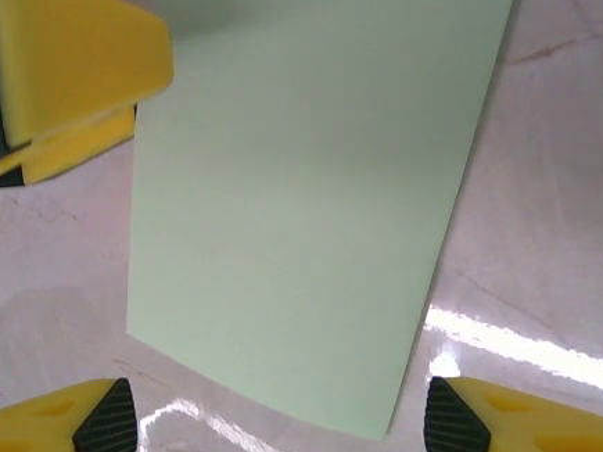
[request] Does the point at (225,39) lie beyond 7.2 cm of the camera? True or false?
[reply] True.
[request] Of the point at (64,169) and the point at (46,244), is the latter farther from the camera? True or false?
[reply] True.
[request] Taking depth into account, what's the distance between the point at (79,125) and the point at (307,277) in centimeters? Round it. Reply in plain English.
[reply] Approximately 9 cm.
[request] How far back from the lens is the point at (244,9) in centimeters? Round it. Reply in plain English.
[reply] The depth is 17 cm.
